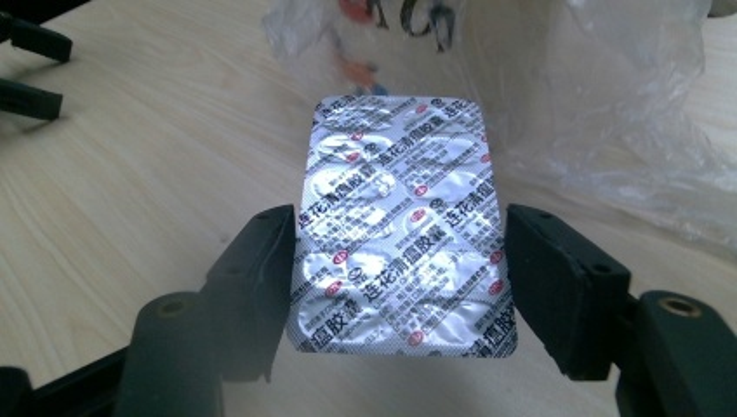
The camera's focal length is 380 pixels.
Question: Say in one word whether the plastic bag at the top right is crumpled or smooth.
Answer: Crumpled

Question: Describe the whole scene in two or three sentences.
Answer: A foil-backed blister pack printed with Chinese characters and small red logos sits between two gripper fingers. Below it is a light surface with a wood grain, and a clear plastic bag with some printing on it lies behind. Part of another dark object shows at the upper left.

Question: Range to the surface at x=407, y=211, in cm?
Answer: 9.3

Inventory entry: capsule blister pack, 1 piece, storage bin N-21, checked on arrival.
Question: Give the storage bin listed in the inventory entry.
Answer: Bin N-21

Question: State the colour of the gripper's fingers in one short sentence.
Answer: The gripper's fingers are black.

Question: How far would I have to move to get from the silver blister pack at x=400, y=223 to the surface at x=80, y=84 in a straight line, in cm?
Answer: 37.4

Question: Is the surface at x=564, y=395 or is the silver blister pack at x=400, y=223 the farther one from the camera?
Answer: surface at x=564, y=395

